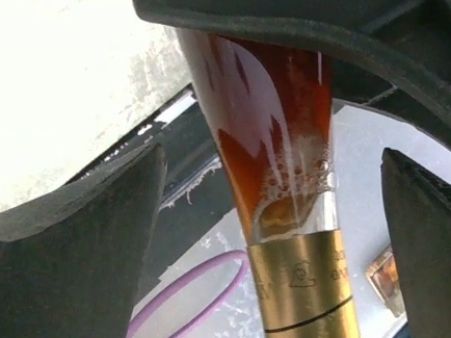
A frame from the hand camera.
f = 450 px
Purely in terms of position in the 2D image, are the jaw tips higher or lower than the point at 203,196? higher
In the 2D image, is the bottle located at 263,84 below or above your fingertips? above
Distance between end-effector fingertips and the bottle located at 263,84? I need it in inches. 1.5
